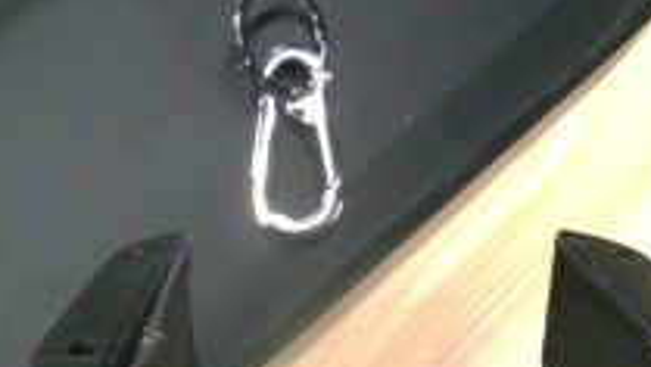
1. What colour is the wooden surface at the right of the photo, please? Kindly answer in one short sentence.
The wooden surface is a light yellowish tan.
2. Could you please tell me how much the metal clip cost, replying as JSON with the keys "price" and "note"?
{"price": null, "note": "The price can't be told from the photo."}
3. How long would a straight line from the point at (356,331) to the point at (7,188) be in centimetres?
9.2 cm
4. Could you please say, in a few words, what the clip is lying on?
On a dark, smooth surface.
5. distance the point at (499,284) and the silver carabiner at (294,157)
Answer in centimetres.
About 6.4 cm apart.
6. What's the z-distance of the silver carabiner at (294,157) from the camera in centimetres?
That's 17.5 cm.
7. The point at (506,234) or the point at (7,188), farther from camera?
The point at (506,234) is farther.
